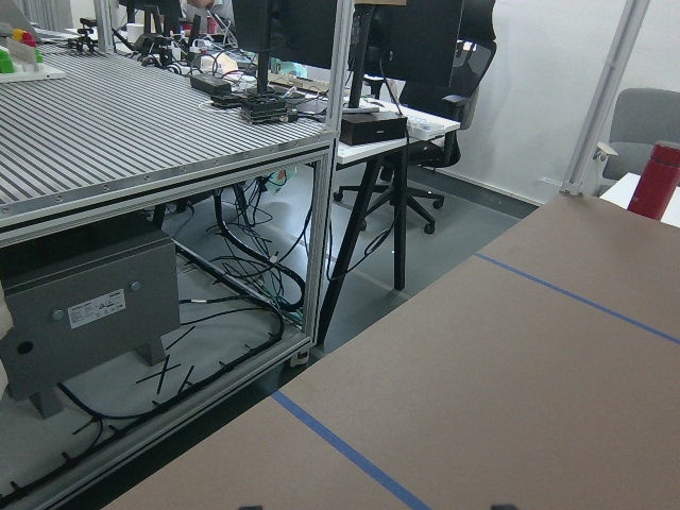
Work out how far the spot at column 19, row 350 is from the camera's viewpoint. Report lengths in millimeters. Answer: 1109 mm
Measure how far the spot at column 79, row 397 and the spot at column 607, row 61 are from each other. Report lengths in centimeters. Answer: 145.6 cm
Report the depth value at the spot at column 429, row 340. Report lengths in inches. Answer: 21.4 in
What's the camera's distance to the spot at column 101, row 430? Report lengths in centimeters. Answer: 124.2 cm
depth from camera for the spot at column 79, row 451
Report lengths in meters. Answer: 1.187 m
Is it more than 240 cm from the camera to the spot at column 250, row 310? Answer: No
